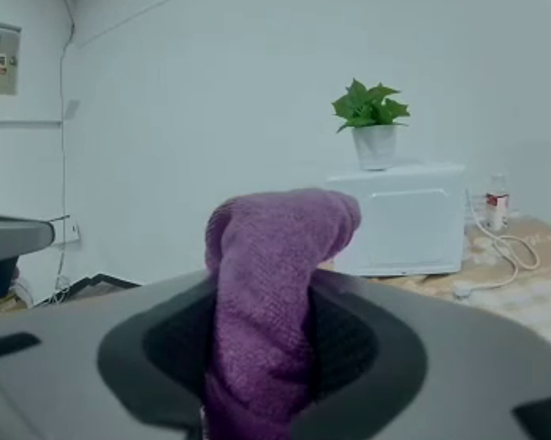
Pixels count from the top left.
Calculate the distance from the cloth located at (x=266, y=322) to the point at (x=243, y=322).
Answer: Approximately 0.8 centimetres.
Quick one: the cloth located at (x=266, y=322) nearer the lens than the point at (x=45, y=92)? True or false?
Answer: True.
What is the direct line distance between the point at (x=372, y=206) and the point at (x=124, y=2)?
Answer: Approximately 210.5 centimetres.
